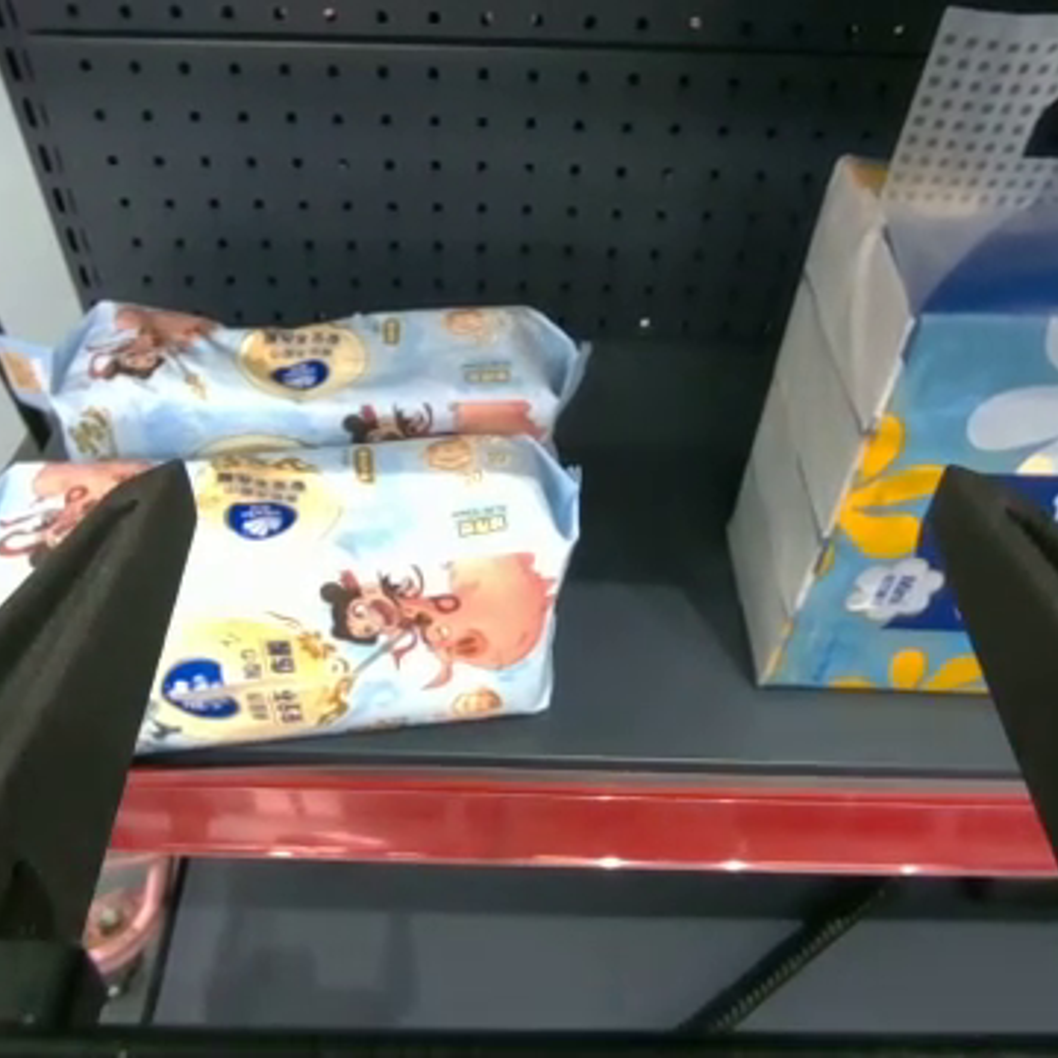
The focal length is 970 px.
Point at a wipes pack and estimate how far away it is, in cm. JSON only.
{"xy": [166, 386], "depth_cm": 39.8}
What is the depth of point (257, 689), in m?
0.363
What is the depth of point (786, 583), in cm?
40.0
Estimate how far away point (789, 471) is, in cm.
39.9
